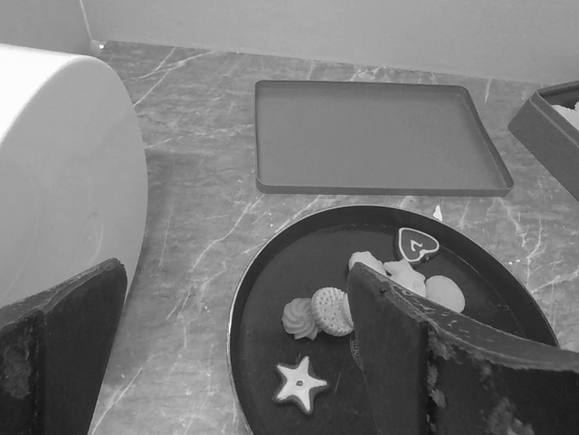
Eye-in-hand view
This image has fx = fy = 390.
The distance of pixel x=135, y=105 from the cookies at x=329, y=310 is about 39.3 centimeters.
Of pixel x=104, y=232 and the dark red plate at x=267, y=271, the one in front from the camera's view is pixel x=104, y=232.
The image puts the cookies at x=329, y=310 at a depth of 36.6 centimeters.
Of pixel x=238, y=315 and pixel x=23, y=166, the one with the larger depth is pixel x=238, y=315.
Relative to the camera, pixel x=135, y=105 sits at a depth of 53.6 centimeters.
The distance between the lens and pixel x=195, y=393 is 33.6 centimeters.
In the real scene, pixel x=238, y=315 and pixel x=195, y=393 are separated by 7.7 centimeters, point to point.
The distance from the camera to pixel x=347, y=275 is 41.7 centimeters.
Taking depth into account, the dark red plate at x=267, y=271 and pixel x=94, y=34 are 51.5 centimeters apart.
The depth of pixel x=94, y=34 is 61.9 centimeters.
